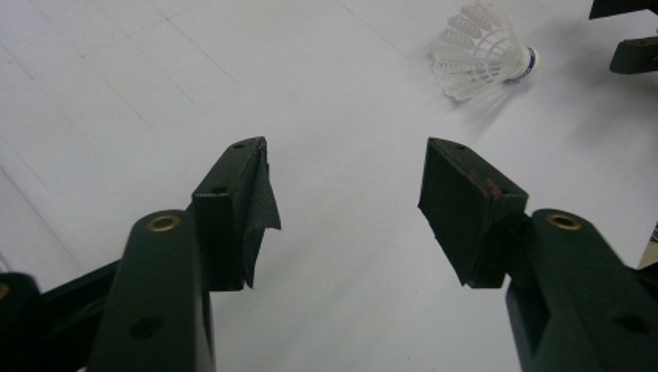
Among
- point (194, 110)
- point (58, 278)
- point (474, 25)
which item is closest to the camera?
point (58, 278)

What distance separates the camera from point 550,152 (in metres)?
0.248

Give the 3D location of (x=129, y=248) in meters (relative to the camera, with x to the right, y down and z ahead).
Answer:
(-0.040, 0.013, 0.067)

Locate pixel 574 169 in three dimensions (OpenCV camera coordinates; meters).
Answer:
(0.180, -0.012, 0.245)

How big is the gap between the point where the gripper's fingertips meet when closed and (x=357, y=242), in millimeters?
91

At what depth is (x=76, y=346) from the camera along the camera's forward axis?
0.064m

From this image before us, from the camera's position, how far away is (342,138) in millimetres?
219

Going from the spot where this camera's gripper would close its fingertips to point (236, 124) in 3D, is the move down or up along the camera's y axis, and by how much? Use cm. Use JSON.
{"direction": "up", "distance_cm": 3.4}

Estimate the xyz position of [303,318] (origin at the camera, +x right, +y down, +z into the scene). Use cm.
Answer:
(-1.3, 6.6, 16.8)

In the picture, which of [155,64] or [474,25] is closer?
[155,64]

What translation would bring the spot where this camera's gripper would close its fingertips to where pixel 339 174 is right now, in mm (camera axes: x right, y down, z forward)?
(1, -3, 100)

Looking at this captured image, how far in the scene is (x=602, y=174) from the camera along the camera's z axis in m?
0.248

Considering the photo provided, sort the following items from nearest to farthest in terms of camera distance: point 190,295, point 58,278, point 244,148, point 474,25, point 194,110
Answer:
point 190,295
point 244,148
point 58,278
point 194,110
point 474,25

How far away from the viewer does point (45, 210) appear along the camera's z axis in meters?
0.167

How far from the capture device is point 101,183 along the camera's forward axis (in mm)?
178

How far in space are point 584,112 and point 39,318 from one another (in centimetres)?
34.7

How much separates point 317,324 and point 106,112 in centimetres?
17.1

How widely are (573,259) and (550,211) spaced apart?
0.017 metres

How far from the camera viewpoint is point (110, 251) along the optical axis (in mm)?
165

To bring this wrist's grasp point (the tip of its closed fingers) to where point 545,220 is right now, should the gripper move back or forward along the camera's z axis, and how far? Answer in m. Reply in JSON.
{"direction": "back", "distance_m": 0.033}

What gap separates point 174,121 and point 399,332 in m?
0.175

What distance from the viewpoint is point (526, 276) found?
73mm

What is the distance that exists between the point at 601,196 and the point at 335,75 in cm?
20.9

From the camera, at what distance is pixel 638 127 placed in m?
0.277

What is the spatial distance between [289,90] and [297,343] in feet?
0.511

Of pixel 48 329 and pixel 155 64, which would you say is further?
pixel 155 64

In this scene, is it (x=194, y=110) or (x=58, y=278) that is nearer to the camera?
(x=58, y=278)
